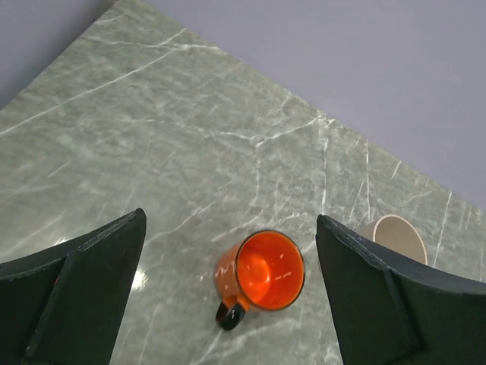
Which direction, as seen by the camera, would carry the orange mug away from the beige cup rather than toward it: right or left?
(A) right (B) left
B

If I rotate the picture 90 degrees clockwise, is the gripper below or above the beige cup?
(A) above (B) below
A

